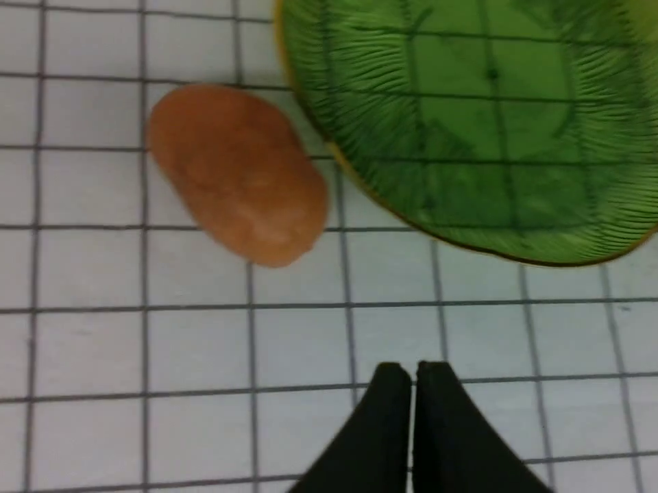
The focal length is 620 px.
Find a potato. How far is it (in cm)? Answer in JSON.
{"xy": [245, 179], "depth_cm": 26.5}
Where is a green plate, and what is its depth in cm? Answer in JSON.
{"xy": [517, 115], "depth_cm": 36.7}
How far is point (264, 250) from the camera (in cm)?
27.9
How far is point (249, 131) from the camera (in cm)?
27.3
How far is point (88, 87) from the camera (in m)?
0.32
